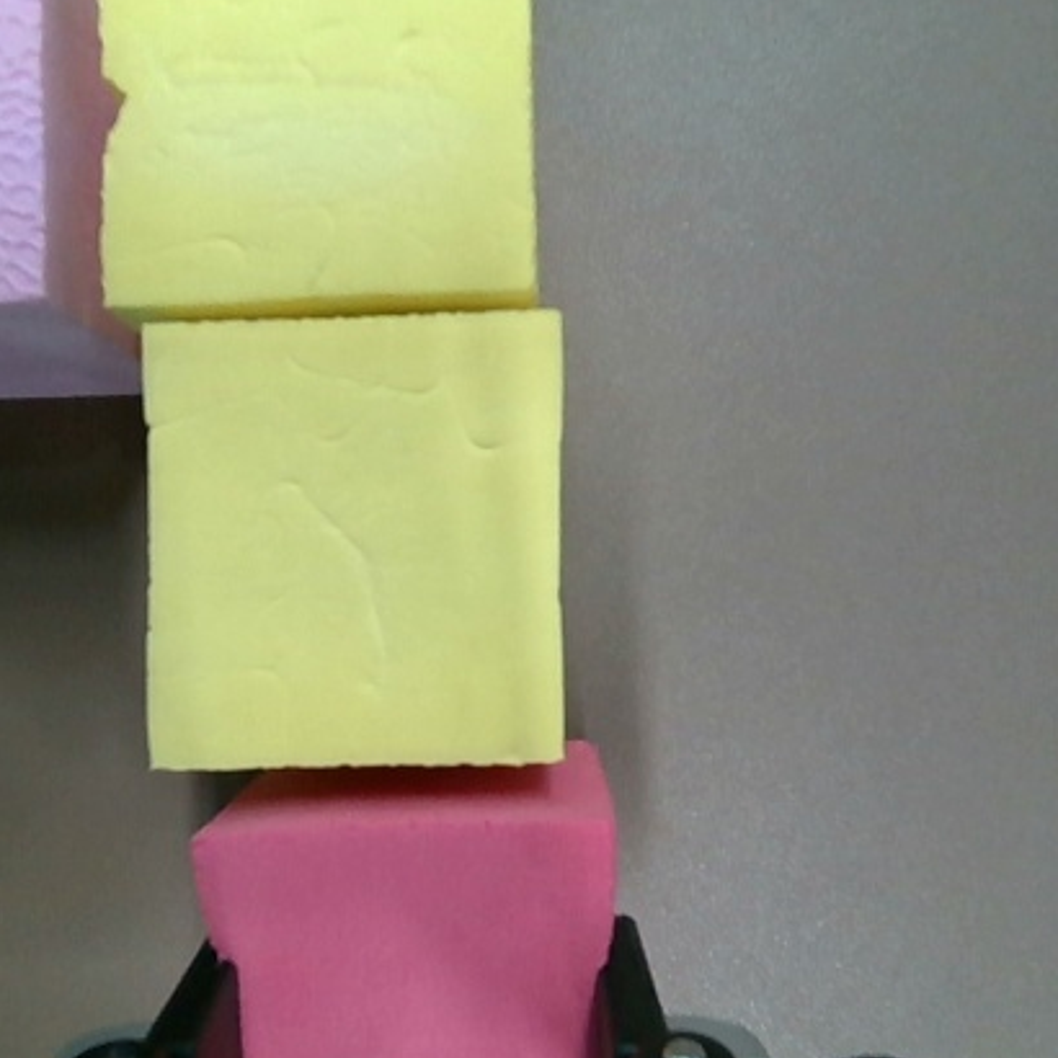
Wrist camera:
Looking through the camera, the pink block at (414, 917) is about 13.5 cm away.
The distance of the yellow block at (357, 470) from the pink block at (414, 917) is about 6.2 cm.
Measured across, the yellow block at (357, 470) comes to 5.7 cm.
